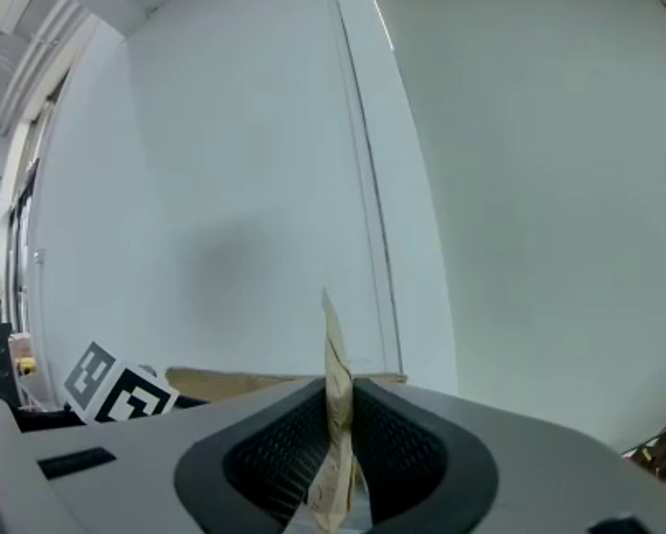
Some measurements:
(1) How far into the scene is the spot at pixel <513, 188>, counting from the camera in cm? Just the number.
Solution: 42.1
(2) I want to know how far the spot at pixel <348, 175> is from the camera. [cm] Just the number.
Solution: 46.7
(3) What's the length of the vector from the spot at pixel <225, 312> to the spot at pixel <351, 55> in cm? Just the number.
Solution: 65.0
